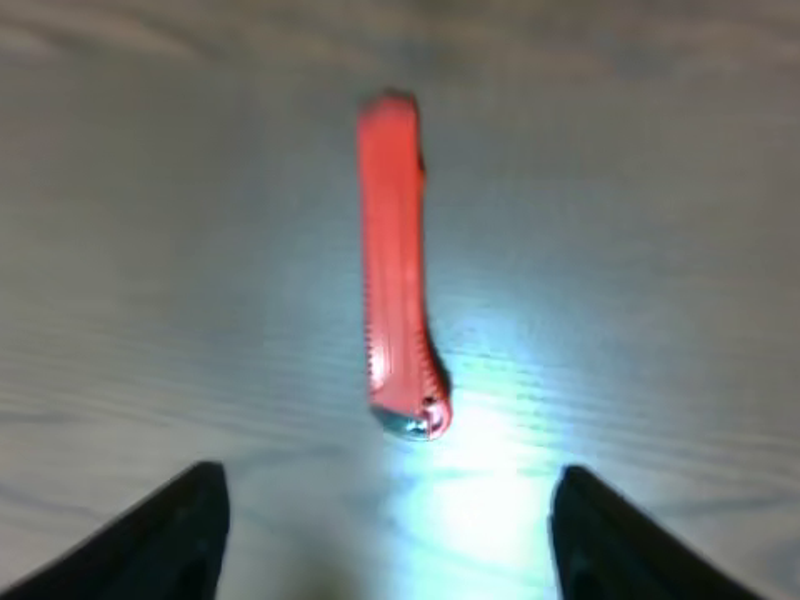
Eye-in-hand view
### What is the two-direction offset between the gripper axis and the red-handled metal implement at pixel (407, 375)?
right 1.0 centimetres, then down 6.3 centimetres

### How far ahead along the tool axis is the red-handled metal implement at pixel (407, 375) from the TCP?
13.1 centimetres

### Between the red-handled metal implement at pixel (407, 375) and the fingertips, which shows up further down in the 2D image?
the fingertips

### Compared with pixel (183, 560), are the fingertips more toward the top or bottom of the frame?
top

